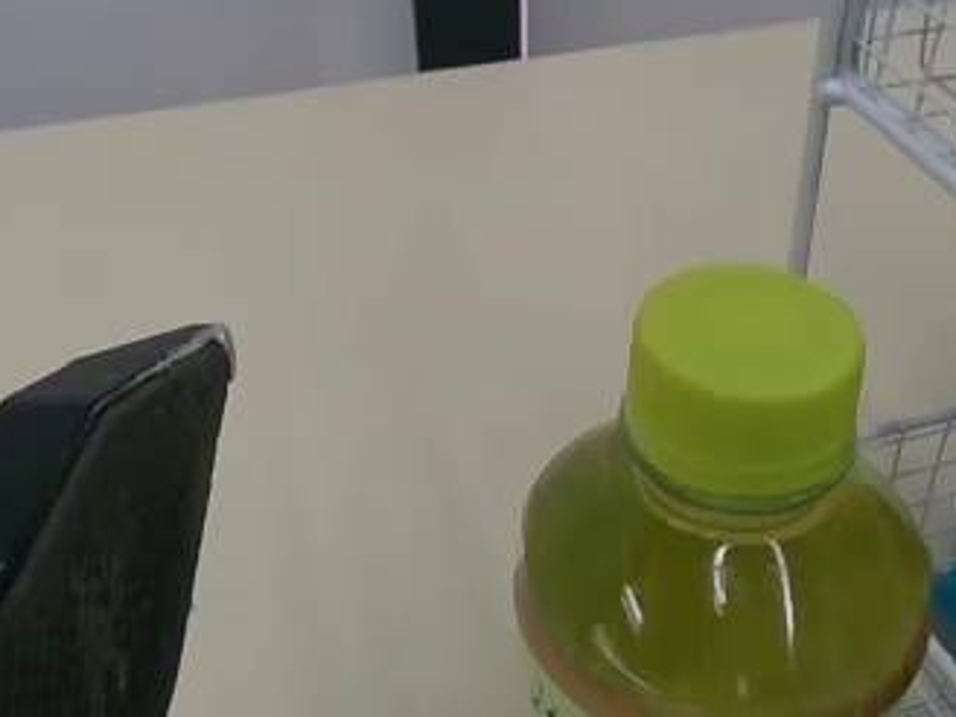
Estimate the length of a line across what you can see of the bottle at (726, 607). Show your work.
Actual span ≈ 5.7 cm
Endpoints: (517, 607), (928, 607)
Span in the image = 928 - 517 = 411 px
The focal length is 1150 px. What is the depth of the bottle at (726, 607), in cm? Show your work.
Distance = focal length × actual span / span in the image = 1150 × 5.7 / 411 = 15.9 cm
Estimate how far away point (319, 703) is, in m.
0.276
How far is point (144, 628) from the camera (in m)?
0.079
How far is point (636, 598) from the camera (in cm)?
15.2
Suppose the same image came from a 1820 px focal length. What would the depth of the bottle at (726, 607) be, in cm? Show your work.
Distance = focal length × actual span / span in the image = 1820 × 5.7 / 411 = 25.2 cm
